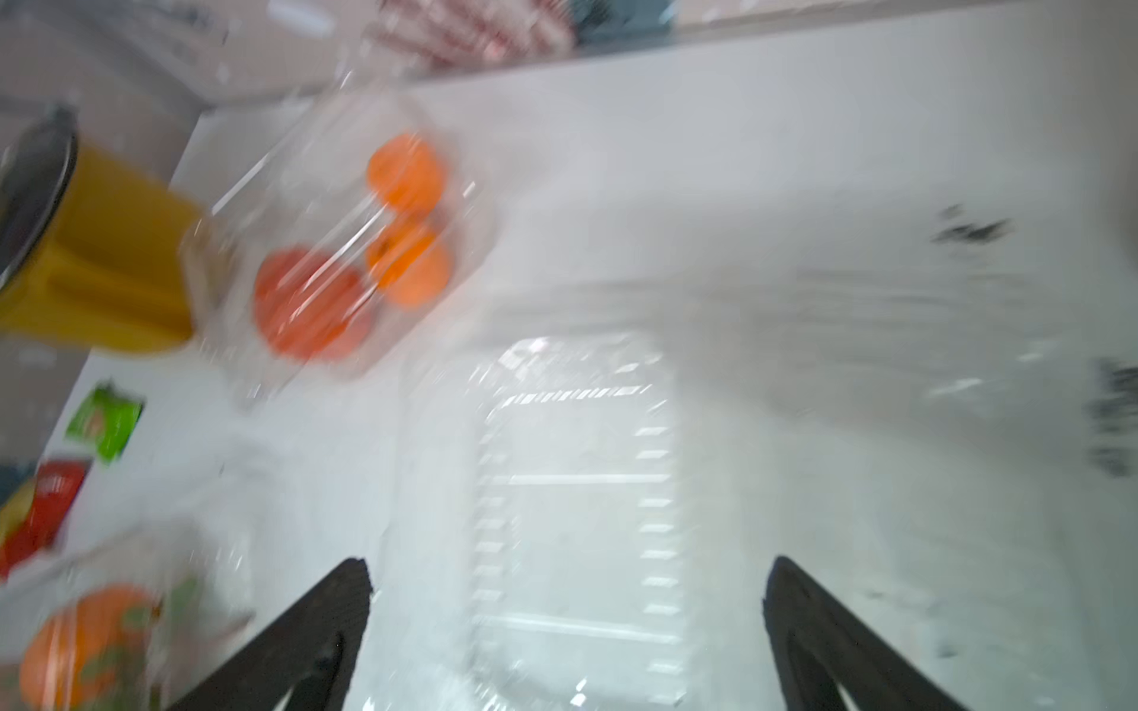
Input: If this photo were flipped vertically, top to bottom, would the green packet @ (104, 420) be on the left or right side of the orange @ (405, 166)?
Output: Left.
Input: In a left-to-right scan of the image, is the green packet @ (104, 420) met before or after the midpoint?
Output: Before.
